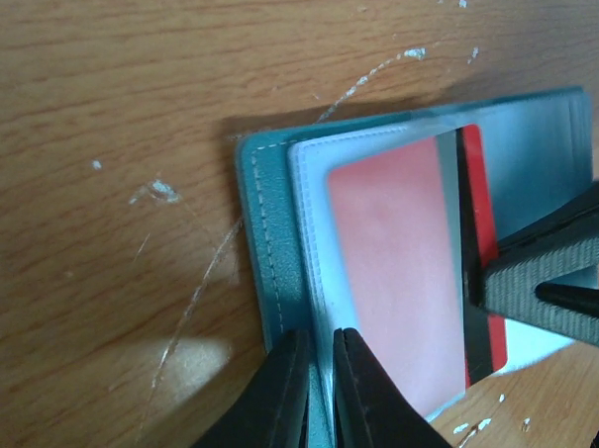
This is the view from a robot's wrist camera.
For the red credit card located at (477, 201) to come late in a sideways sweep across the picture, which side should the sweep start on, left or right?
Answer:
left
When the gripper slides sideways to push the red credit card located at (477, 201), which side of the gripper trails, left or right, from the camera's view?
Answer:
left
